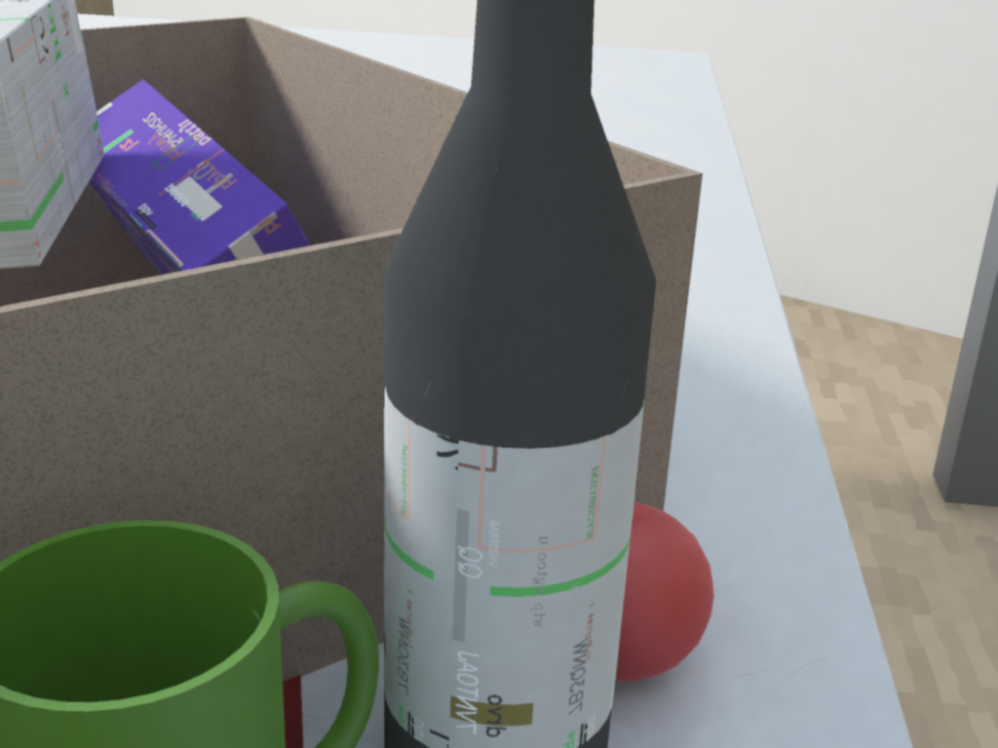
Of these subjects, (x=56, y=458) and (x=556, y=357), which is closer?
(x=556, y=357)

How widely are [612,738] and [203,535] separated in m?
0.178

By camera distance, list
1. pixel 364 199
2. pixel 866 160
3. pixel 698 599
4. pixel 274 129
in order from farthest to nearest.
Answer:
pixel 866 160, pixel 274 129, pixel 364 199, pixel 698 599

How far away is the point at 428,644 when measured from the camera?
36.5cm

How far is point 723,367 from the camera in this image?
740mm

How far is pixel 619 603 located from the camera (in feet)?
1.239

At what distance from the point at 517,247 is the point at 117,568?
15.4cm

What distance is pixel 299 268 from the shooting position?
401 millimetres

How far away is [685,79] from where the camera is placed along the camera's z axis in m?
1.486

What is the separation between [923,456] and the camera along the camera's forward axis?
2.374 meters

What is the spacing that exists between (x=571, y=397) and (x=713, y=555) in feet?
0.838

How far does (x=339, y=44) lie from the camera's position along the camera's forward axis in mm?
1591

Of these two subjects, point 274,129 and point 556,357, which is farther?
point 274,129

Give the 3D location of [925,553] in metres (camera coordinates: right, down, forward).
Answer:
(0.714, 0.301, 2.065)

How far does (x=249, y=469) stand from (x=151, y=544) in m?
0.064

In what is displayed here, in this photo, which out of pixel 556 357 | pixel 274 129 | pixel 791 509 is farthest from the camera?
pixel 274 129

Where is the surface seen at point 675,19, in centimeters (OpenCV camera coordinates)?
(43.2, -86.6, 301.3)

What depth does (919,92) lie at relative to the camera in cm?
276.7

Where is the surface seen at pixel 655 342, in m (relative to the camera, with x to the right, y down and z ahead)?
(0.067, -0.013, 0.524)

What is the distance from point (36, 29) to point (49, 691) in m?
0.320

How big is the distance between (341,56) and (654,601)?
395mm

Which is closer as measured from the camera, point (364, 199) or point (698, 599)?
point (698, 599)

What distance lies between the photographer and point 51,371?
361 mm
